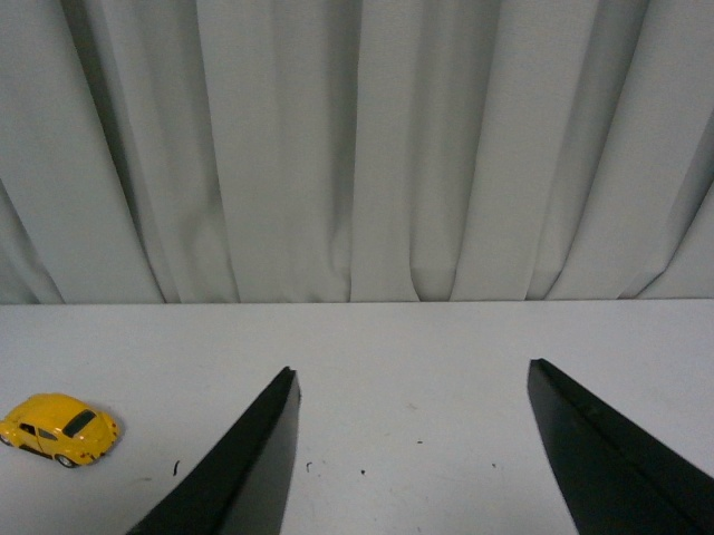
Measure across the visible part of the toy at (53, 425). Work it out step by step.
True size ≈ 9.2 cm
Edges: (11, 410), (111, 447)
Size in the image = sqrt((111 - 11)^2 + (447 - 410)^2) = 107 px
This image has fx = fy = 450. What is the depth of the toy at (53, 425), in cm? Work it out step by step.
Depth = focal length * true size / size in the image = 450 * 9.2 / 107 = 38.7 cm
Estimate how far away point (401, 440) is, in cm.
39.0
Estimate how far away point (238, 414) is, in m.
0.09
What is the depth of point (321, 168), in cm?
45.0
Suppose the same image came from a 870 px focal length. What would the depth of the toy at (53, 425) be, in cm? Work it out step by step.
Depth = focal length * true size / size in the image = 870 * 9.2 / 107 = 74.8 cm
